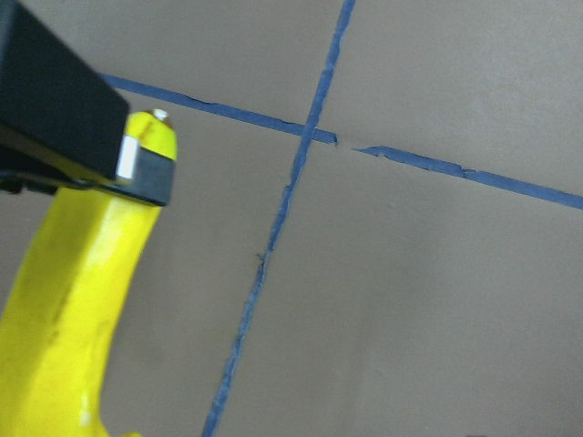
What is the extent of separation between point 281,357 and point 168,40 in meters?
0.289

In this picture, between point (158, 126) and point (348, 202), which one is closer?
point (158, 126)

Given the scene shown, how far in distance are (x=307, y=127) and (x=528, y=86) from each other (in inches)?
7.06

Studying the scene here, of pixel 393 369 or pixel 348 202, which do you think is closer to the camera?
pixel 393 369

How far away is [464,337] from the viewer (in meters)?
0.307

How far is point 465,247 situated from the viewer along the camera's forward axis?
319 millimetres

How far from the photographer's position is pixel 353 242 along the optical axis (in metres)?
0.328

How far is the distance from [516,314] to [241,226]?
0.708 feet

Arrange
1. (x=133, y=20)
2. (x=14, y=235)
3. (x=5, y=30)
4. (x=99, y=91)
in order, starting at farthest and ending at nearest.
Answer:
(x=133, y=20)
(x=14, y=235)
(x=99, y=91)
(x=5, y=30)

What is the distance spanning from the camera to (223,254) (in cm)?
33.6

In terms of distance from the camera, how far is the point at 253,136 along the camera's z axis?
1.153ft

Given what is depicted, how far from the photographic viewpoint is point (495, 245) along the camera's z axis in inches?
12.47

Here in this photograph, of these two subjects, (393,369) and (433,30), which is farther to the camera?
(433,30)

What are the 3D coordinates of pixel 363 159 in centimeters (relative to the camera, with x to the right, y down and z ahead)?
(5.7, -4.6, 33.8)

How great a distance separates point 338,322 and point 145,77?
267mm

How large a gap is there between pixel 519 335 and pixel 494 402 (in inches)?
2.01

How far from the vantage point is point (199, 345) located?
0.325 m

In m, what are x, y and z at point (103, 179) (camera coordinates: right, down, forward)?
(-0.066, -0.013, 0.146)

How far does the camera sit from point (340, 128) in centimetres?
34.5

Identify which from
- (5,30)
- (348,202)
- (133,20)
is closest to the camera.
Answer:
(5,30)

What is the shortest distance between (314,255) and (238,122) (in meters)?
0.129

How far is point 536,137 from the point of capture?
32.8 centimetres

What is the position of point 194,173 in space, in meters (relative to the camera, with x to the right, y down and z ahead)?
(-0.082, -0.036, 0.351)
